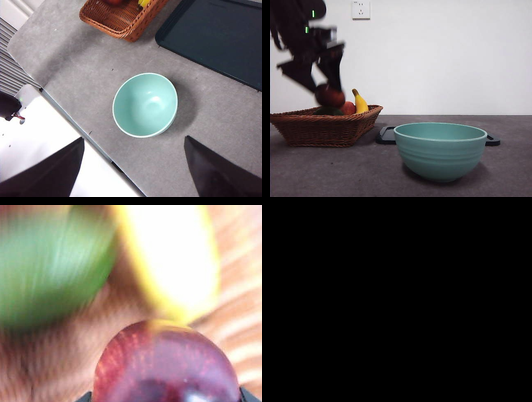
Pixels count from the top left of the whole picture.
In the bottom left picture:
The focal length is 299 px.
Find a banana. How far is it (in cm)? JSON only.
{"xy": [158, 239], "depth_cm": 17.1}
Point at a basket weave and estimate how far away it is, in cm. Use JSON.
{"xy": [10, 379], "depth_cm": 18.5}
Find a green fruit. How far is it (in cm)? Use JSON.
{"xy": [33, 270], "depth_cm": 14.9}
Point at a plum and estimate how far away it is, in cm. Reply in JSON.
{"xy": [167, 398], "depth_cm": 9.4}
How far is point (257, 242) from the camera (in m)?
0.191
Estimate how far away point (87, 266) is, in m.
0.161
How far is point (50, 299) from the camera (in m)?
0.161
